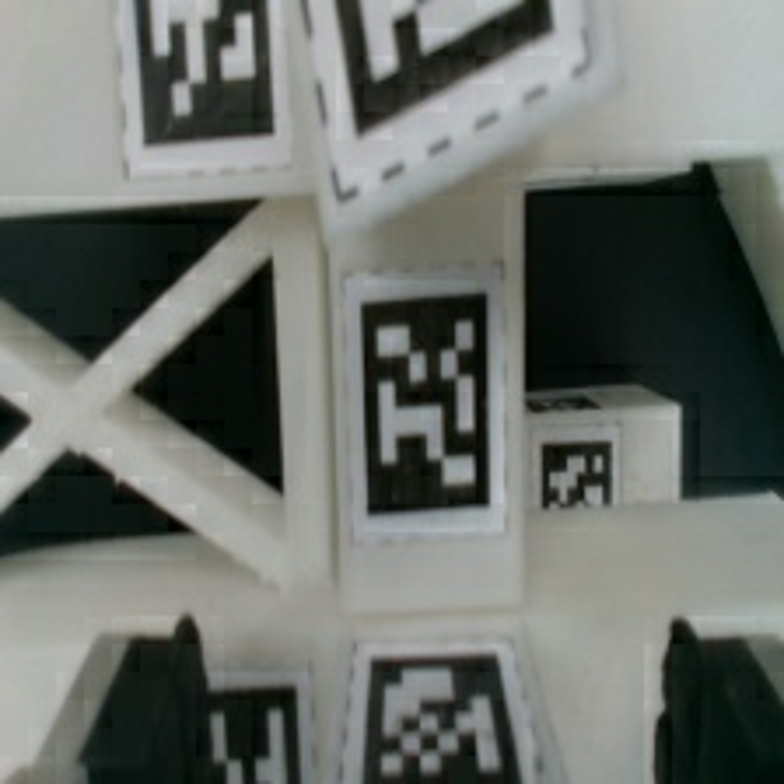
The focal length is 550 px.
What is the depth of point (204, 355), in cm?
18.7
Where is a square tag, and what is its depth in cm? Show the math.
Location: (421, 348)
Edge pixels: (351, 405), (502, 400)
Apparent size = sqrt((502 - 351)^2 + (405 - 400)^2) = 151 px
Real size: about 2.4 cm
Distance from the camera = focal length * real size / apparent size = 550 * 2.4 / 151 = 8.7 cm
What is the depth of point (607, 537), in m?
0.103
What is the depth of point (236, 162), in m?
0.088
